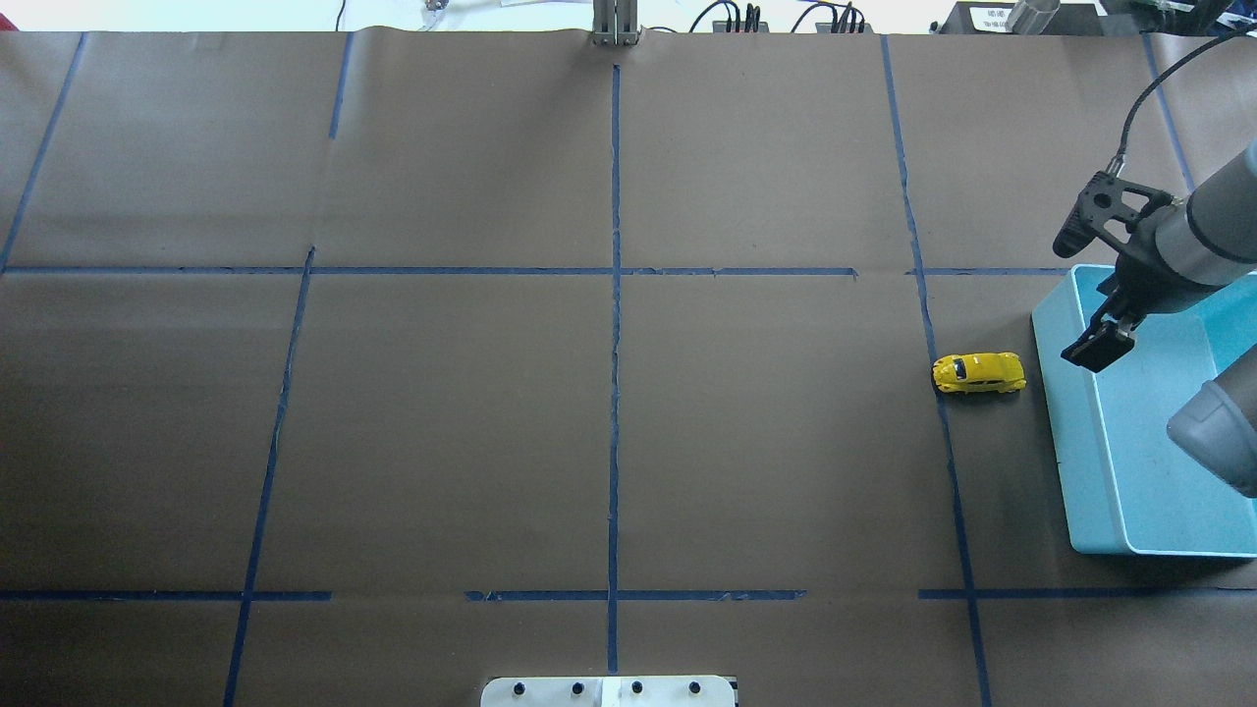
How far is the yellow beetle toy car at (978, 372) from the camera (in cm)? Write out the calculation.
Opposite edges: (932, 372), (1024, 372)
Real size ≈ 10.6 cm
Apparent size = 1024 - 932 = 92 px
Focal length ≈ 690 px
Depth = focal length * real size / apparent size = 690 * 10.6 / 92 = 79.5 cm
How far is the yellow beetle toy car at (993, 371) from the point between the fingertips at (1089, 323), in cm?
11.3
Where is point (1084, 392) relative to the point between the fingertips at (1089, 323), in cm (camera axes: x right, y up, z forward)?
1.0, -7.4, 2.3
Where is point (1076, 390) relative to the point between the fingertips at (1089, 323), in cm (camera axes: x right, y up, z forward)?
1.4, -7.3, 4.3
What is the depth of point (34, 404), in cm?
82.3
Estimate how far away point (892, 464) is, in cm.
81.5
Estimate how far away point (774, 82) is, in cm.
101.6
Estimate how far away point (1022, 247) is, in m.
0.916
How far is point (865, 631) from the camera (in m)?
0.745
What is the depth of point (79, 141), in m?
0.957
